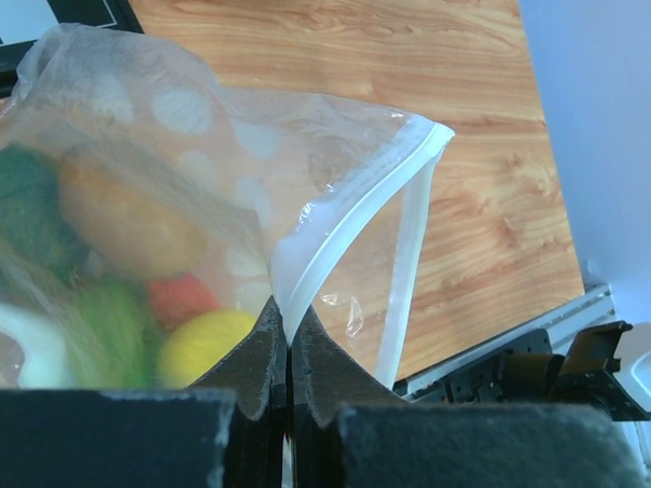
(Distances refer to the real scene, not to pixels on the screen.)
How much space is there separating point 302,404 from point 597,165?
0.79 m

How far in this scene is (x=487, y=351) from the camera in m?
0.54

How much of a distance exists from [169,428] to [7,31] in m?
0.32

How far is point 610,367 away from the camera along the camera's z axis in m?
0.43

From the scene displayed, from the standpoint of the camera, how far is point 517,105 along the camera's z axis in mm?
663

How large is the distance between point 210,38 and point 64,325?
0.846 ft

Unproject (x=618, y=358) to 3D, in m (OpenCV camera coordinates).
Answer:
(0.258, 0.101, 0.426)

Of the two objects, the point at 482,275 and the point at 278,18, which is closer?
the point at 278,18

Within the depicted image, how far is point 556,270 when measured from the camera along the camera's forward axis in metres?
0.66

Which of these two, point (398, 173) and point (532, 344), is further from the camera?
point (532, 344)

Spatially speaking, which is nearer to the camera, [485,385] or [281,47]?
[281,47]

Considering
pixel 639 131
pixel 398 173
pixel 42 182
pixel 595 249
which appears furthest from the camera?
pixel 595 249

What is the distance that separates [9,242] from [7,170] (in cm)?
4.3

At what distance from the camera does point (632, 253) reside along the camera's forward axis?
0.71 metres

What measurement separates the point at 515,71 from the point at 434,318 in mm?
394

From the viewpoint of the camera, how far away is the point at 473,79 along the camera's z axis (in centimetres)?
60.7

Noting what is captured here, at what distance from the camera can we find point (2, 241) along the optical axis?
0.863 ft

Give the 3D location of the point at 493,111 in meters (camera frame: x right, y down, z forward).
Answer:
(0.217, -0.173, 0.623)

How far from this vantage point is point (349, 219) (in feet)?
0.40

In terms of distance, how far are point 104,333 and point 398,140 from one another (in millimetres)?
204

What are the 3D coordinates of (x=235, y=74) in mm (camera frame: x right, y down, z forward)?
(-77, -144, 392)

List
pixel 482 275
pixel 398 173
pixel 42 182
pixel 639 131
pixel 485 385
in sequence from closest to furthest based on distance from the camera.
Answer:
pixel 398 173, pixel 42 182, pixel 485 385, pixel 482 275, pixel 639 131

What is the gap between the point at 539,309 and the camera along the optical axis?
0.62 meters
